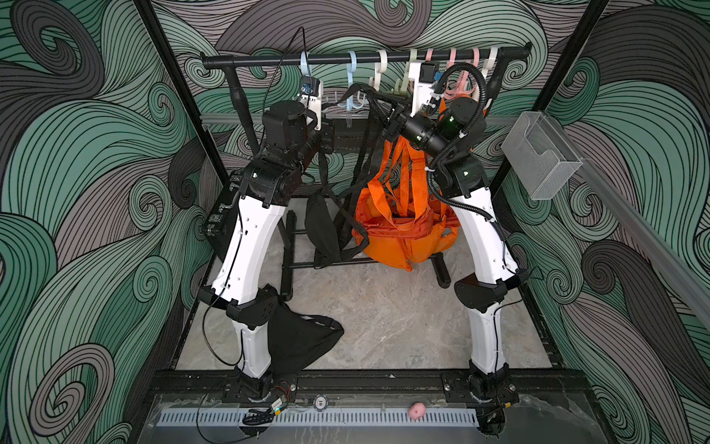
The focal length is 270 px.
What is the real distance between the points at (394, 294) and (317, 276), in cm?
28.5
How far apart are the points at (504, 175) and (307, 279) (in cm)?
93.2
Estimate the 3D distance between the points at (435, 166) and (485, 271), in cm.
22.5
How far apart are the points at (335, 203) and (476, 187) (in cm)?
36.4
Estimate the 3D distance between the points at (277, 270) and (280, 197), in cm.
60.7
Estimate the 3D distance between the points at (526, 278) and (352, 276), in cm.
58.2
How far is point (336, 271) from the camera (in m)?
1.001
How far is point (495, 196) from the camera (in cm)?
124.6
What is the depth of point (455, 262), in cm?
102.5
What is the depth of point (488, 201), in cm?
50.7
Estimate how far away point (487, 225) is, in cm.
50.2
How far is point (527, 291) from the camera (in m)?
0.997
